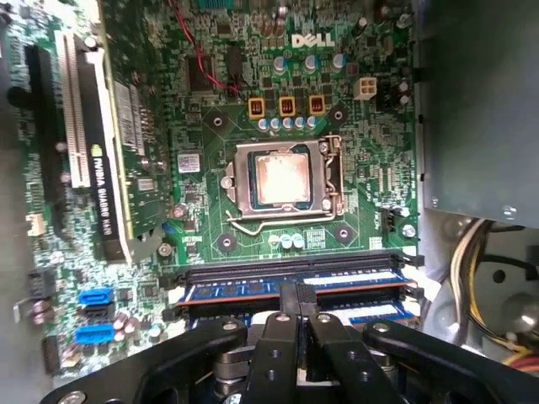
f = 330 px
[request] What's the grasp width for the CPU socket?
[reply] 5.1 cm
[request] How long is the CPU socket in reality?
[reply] 7.3 cm
